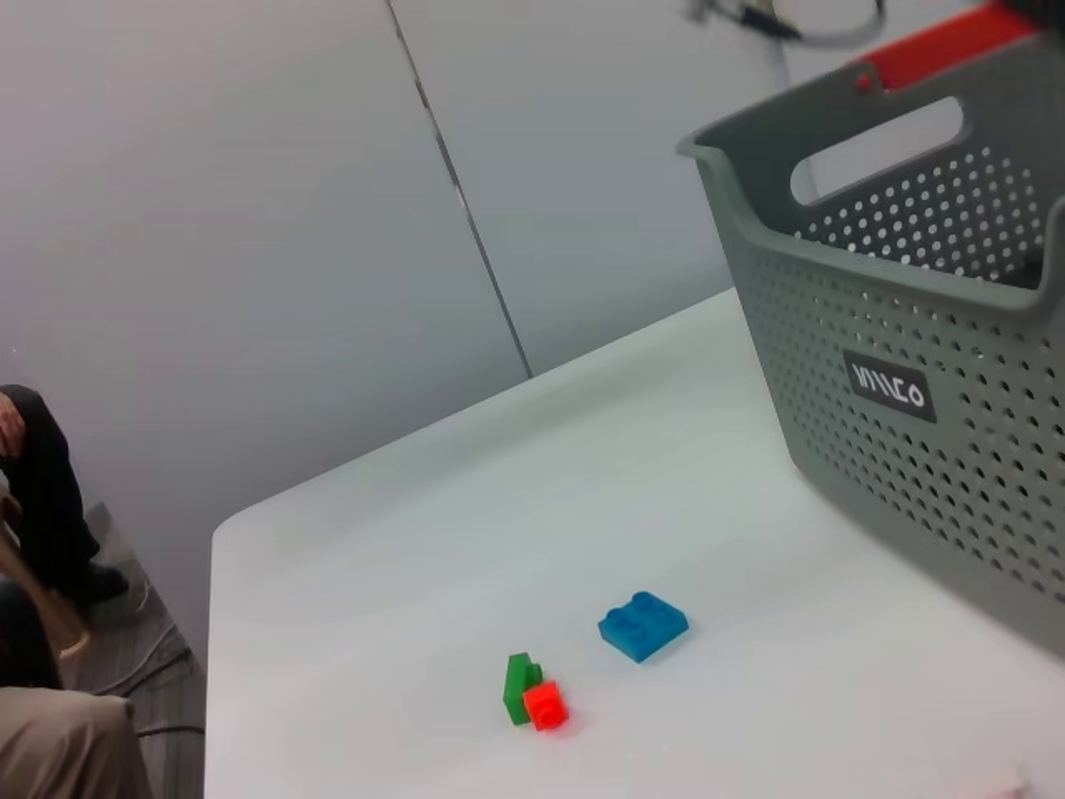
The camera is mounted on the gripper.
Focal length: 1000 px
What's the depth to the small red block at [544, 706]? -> 46.0 cm
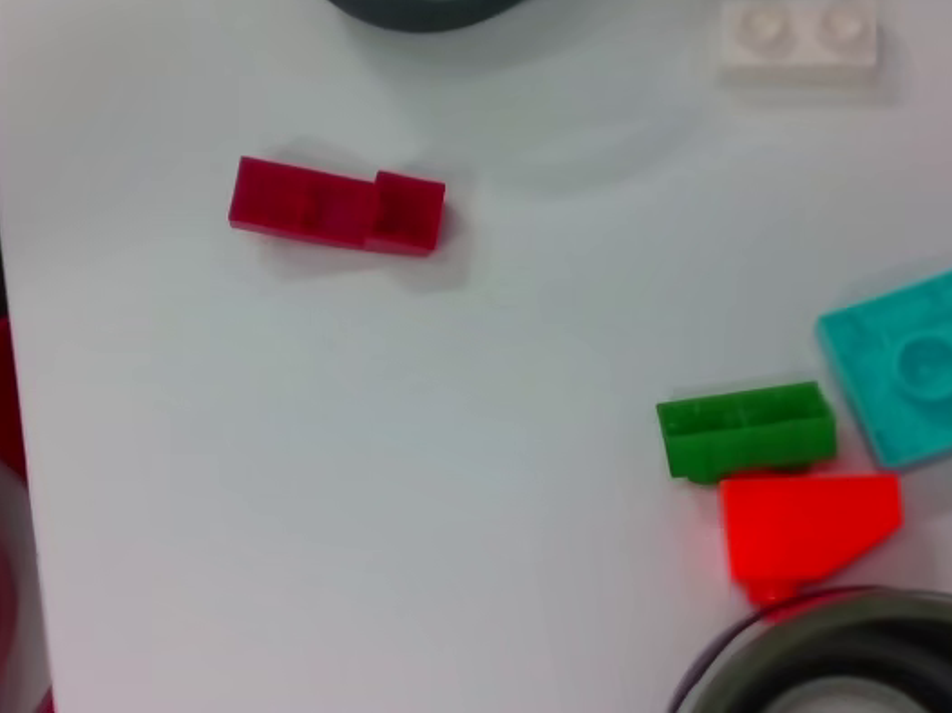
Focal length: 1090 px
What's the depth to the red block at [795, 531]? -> 21.5 cm
